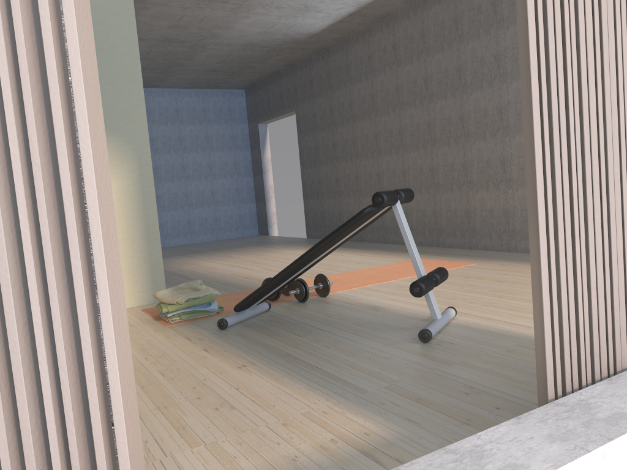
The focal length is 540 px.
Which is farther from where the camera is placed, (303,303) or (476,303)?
(303,303)

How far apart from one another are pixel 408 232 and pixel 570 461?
1.92 metres

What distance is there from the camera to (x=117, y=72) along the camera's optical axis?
13.5ft

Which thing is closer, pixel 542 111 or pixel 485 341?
pixel 542 111

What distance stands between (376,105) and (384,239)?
1713 mm

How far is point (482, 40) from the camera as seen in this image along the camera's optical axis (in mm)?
5321

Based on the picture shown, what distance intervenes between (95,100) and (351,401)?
1.53 meters

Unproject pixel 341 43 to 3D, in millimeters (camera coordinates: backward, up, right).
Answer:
(-7374, 2599, 378)

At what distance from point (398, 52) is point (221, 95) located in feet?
15.0

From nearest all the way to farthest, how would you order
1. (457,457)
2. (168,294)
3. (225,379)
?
1. (457,457)
2. (225,379)
3. (168,294)

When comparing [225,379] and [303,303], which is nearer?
[225,379]

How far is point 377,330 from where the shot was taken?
2939 millimetres

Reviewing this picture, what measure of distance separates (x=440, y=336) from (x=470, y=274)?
1.75 meters

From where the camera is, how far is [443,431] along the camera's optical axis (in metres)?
1.70

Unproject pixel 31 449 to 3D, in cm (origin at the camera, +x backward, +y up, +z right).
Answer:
(-72, -29, -38)

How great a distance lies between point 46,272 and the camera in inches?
28.8

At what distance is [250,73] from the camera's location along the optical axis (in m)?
8.91

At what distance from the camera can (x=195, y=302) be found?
357 centimetres

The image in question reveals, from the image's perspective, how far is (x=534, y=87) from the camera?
3.97 feet

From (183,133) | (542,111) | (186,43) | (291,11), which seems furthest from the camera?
(183,133)

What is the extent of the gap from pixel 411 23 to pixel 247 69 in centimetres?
329

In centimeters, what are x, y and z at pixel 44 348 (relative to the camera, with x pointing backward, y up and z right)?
(-73, -15, -36)

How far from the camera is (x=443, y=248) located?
605 centimetres
